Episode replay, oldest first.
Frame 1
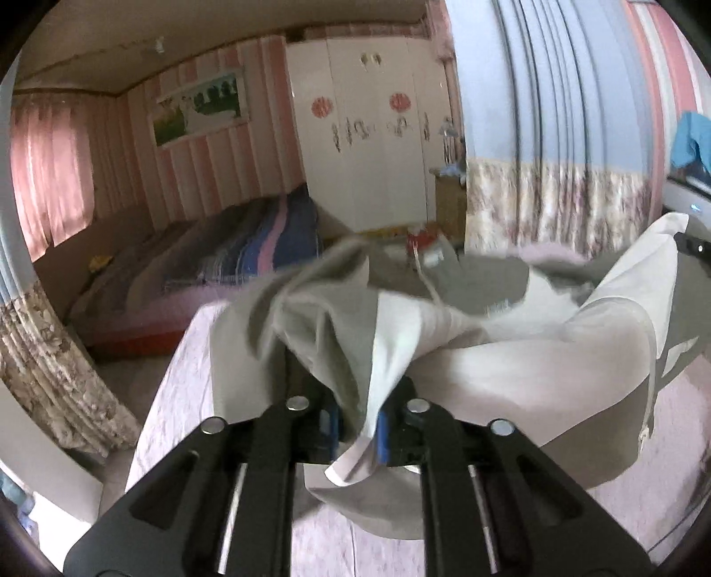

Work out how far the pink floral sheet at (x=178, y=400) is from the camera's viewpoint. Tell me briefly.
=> Close to 1.2 feet.
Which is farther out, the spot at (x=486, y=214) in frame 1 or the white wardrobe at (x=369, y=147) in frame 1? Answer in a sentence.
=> That would be the white wardrobe at (x=369, y=147) in frame 1.
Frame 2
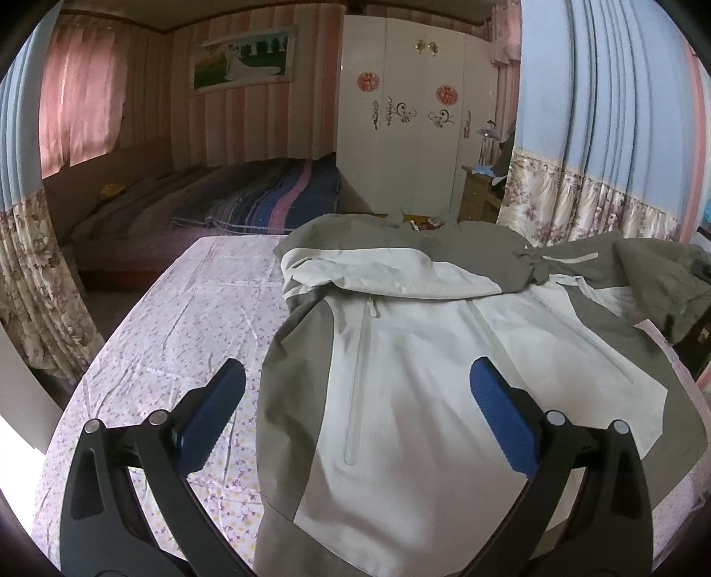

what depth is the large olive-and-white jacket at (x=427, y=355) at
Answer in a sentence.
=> Its depth is about 0.9 feet.
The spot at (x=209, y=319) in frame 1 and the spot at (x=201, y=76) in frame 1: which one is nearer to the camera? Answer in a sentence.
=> The spot at (x=209, y=319) in frame 1 is nearer the lens.
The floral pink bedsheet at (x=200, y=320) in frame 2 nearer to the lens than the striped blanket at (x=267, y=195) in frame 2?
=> yes
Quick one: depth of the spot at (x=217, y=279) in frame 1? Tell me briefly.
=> Looks like 4.3 feet.
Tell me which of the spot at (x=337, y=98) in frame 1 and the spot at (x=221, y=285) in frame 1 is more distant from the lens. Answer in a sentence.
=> The spot at (x=337, y=98) in frame 1 is further away.
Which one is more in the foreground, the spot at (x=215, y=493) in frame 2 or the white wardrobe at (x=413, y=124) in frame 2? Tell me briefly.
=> the spot at (x=215, y=493) in frame 2
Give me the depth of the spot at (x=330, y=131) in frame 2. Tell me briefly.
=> Maybe 8.9 feet.
